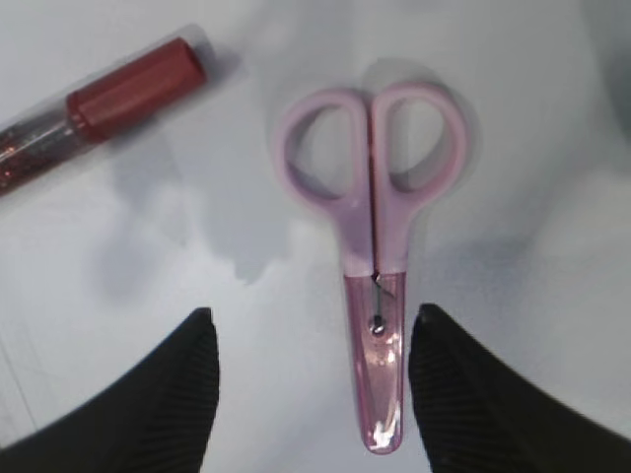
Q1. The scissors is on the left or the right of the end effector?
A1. Right

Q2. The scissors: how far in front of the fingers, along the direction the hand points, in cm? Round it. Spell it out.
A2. Three centimetres

